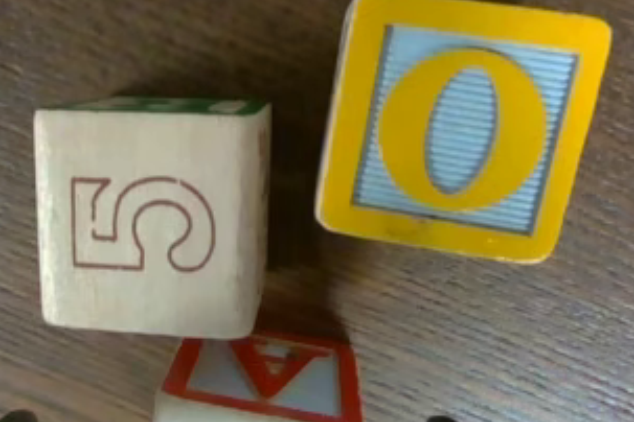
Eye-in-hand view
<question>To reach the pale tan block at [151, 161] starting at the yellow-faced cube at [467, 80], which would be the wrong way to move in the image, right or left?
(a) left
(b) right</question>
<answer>b</answer>
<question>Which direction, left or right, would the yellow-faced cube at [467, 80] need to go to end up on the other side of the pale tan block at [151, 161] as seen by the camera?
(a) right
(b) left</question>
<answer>b</answer>
